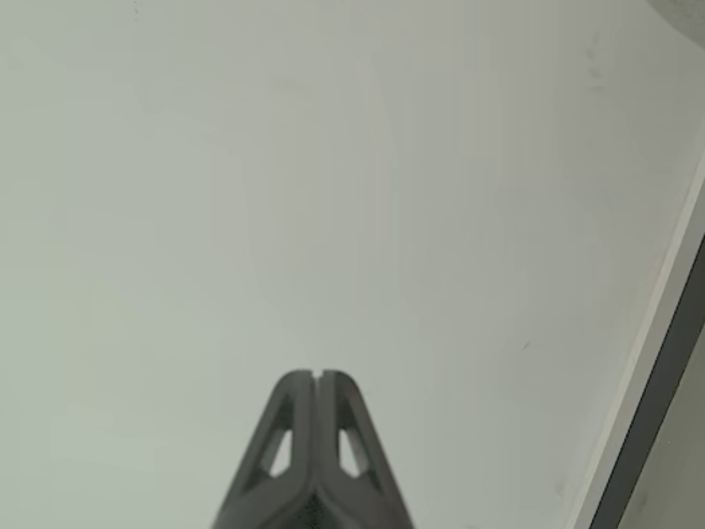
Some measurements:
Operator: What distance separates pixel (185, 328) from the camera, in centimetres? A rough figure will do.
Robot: 64
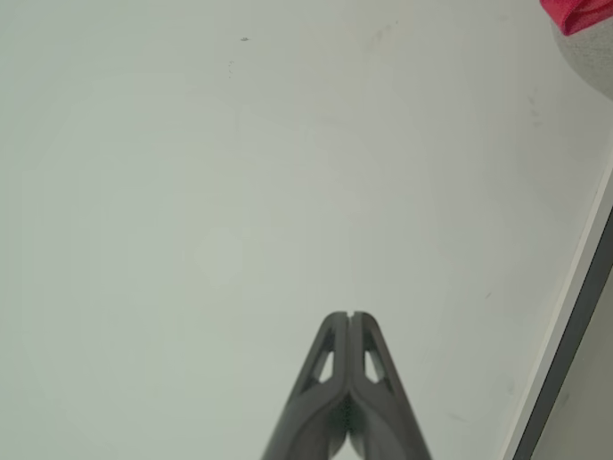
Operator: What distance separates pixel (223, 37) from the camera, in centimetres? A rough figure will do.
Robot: 54
